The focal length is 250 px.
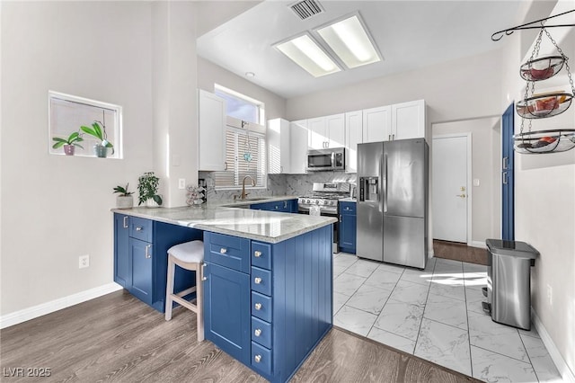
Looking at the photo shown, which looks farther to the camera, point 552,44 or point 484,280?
point 484,280

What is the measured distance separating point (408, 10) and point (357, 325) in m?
3.16

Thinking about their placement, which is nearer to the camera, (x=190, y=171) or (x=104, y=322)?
(x=104, y=322)

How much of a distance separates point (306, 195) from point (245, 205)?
1.78m

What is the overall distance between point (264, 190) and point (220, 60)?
2.31m

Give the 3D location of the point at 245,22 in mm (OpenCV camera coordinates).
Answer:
(-476, -1921, 2838)

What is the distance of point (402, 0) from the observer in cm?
251

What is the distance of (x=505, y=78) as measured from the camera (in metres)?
3.20

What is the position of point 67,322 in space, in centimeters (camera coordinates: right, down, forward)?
(-186, 111, 211)

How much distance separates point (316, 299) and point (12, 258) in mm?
2524

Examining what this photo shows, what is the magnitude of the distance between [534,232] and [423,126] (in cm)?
196

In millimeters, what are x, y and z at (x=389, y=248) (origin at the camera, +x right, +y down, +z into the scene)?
(1458, 815, 3557)

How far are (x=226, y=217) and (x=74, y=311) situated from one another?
5.68 ft

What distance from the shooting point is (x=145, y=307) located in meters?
2.35

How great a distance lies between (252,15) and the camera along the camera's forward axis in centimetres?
271

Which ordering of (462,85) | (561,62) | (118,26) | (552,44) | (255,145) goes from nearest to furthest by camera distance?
1. (561,62)
2. (552,44)
3. (118,26)
4. (462,85)
5. (255,145)

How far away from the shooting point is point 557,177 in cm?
166

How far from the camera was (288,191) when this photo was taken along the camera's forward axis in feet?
17.7

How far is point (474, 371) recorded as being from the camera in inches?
60.7

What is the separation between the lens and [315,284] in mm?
1770

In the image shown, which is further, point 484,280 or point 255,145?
point 255,145

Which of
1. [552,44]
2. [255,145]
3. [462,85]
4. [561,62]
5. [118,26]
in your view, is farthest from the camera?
[255,145]

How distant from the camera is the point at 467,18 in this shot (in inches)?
109
